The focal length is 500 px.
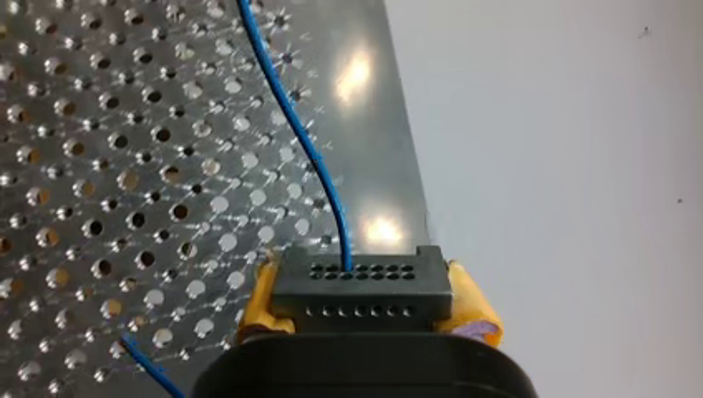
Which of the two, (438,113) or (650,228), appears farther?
(650,228)

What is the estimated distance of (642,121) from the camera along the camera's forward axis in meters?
0.328

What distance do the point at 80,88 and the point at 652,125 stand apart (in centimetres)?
34.0

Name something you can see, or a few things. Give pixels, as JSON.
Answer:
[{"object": "black connector", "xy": [360, 287]}, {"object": "blue cable", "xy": [300, 131]}]

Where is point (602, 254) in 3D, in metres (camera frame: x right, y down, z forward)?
(0.159, 0.027, 0.320)

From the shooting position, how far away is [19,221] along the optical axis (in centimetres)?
23.5

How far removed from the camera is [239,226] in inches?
10.18

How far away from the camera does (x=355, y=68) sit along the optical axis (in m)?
0.277

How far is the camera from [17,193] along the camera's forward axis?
23.4cm

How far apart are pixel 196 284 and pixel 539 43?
0.246 metres

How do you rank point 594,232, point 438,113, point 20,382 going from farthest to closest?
point 594,232
point 438,113
point 20,382

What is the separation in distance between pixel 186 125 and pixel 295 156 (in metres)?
0.057

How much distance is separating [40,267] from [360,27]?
20.3 centimetres

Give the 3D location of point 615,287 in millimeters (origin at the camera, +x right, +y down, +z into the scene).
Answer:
(168, 48, 321)

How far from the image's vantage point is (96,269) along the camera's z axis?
9.51 inches

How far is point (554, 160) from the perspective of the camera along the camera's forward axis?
1.025ft

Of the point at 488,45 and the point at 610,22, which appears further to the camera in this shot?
the point at 610,22

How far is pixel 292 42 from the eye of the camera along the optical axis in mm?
269
